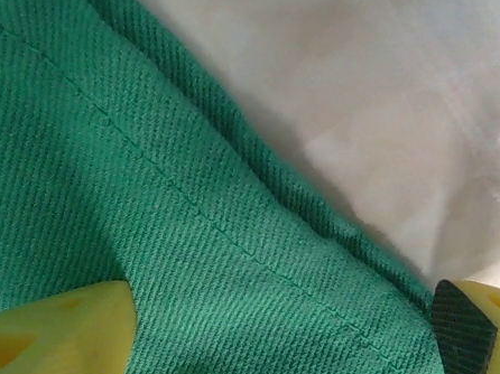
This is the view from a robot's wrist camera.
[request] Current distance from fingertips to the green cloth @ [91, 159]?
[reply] Measured from the fingertips, the green cloth @ [91, 159] is 4.9 cm away.
